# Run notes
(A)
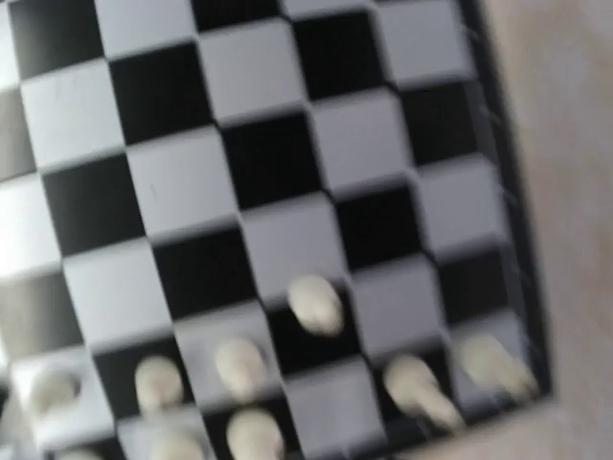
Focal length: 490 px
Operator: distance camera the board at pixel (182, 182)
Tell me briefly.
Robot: 16 centimetres, roughly.
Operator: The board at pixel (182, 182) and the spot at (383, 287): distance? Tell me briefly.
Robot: approx 8 centimetres
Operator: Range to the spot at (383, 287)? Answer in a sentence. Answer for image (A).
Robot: The spot at (383, 287) sits about 17 centimetres away.
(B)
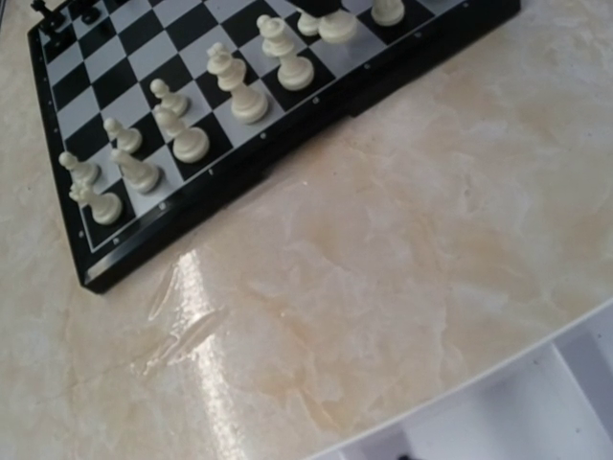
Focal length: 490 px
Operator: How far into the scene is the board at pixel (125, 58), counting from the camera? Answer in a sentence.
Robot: Its depth is about 31 centimetres.
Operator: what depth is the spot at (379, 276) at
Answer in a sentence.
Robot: I'd say 21 centimetres.
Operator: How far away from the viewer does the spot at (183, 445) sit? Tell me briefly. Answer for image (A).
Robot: Close to 16 centimetres.
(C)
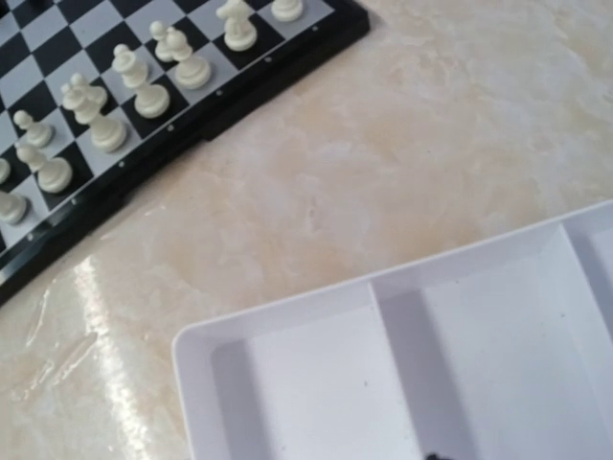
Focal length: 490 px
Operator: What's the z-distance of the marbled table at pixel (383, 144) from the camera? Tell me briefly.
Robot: 24 centimetres.
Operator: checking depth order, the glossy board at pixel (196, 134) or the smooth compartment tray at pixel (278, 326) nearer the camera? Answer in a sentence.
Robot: The smooth compartment tray is the nearer one.
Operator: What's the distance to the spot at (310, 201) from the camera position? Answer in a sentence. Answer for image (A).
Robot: It's 17 centimetres away.
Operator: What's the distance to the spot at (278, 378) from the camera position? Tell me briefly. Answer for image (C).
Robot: Depth: 21 centimetres.
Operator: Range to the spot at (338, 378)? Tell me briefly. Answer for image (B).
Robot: Estimated at 20 centimetres.
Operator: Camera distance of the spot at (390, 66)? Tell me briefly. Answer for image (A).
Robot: Around 17 centimetres.
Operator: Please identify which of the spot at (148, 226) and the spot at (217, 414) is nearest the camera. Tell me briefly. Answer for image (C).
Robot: The spot at (217, 414).
